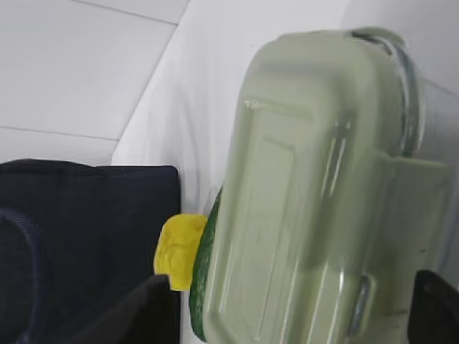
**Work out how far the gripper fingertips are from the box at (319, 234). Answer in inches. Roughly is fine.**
1 inch

